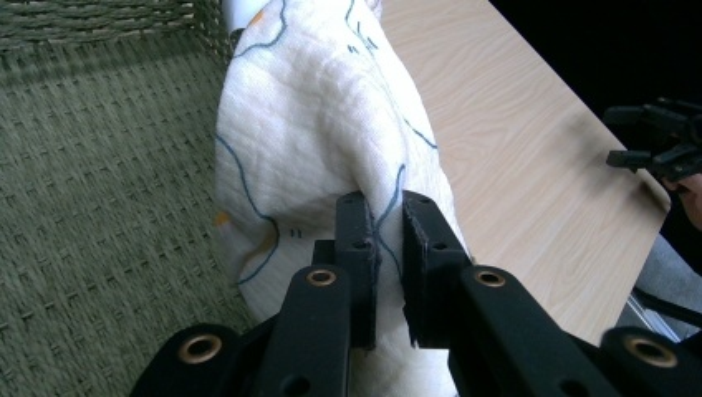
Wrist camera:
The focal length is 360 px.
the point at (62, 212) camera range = 230mm.
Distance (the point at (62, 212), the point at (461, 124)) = 390mm.
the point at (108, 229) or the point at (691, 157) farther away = The point at (691, 157).
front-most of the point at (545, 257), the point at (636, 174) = The point at (545, 257).
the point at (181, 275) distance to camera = 240mm.
